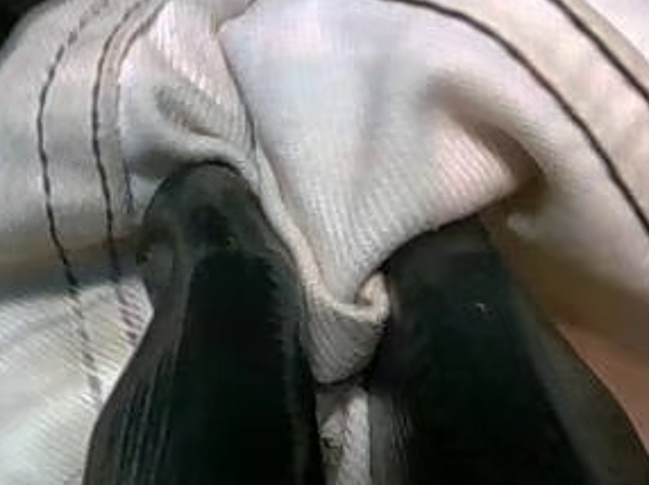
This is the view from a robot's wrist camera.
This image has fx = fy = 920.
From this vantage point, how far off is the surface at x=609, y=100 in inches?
3.0 in
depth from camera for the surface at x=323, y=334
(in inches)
3.0 in
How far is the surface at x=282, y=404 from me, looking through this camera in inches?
2.6 in
